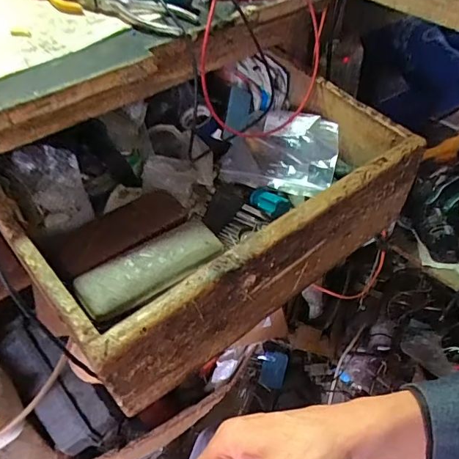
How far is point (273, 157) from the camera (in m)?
0.546
